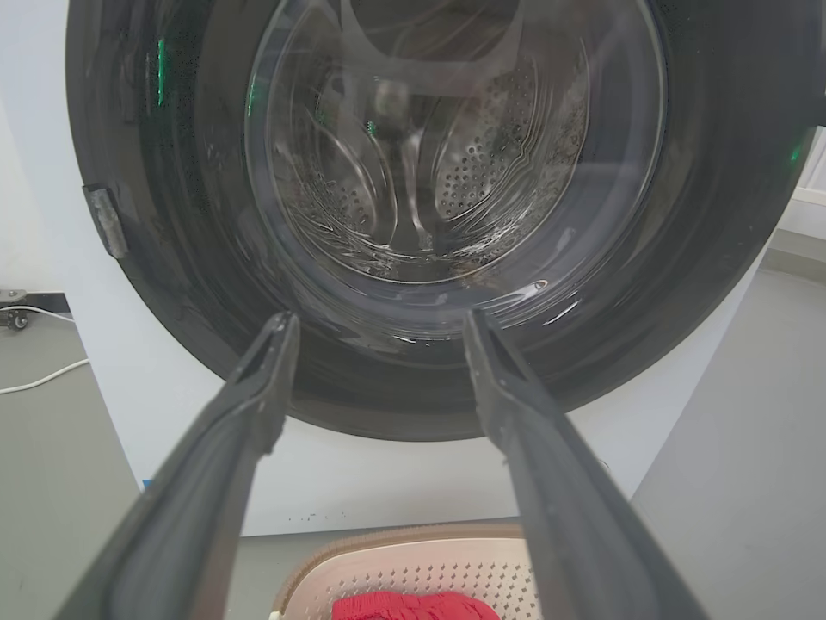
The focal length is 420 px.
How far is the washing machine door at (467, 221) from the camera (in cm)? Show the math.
True size: about 49.2 cm
Endpoints: (93, 221), (777, 221)
Size in pixels = 777 - 93 = 684 px
Distance = focal length * true size / size in pixels = 420 * 49.2 / 684 = 30.2 cm
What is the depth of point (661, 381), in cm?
45.2
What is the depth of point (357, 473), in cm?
47.4
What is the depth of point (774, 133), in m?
0.282
